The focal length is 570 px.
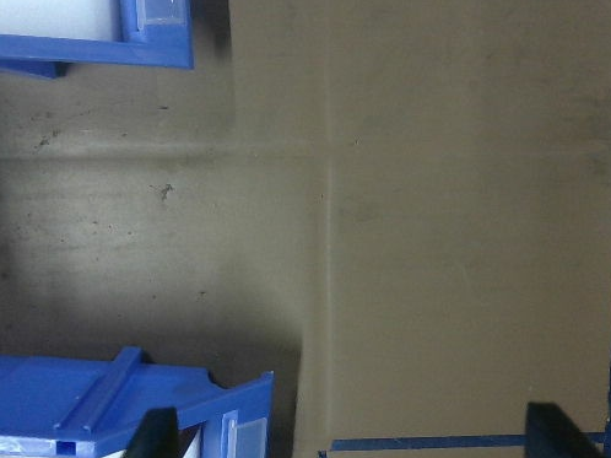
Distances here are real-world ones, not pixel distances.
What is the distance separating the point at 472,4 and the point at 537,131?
0.348 feet

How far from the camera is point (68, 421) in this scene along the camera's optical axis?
1.104 ft

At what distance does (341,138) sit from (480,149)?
10.5 centimetres

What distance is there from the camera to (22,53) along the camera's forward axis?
289mm

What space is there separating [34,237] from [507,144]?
0.36 metres

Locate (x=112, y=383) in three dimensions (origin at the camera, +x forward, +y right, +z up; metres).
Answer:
(0.389, -0.131, -0.105)

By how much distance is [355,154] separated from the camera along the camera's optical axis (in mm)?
424

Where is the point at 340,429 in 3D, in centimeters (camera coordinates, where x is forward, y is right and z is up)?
(46.2, 2.8, -16.1)

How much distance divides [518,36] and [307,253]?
0.22m

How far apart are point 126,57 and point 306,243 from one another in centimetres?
18.6

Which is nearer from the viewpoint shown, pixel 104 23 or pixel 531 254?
pixel 104 23

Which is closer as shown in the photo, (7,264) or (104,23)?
(104,23)

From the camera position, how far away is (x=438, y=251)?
0.44m

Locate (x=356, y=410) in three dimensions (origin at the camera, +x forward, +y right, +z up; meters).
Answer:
(0.460, 0.041, -0.146)

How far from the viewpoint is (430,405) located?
1.511 feet

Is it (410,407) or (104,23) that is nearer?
(104,23)

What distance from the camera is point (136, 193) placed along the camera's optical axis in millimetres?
425

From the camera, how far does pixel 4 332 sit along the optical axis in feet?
1.45

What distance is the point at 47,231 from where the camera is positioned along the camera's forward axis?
1.408 ft

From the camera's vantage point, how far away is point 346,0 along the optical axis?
0.40 m

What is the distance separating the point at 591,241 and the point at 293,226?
232mm
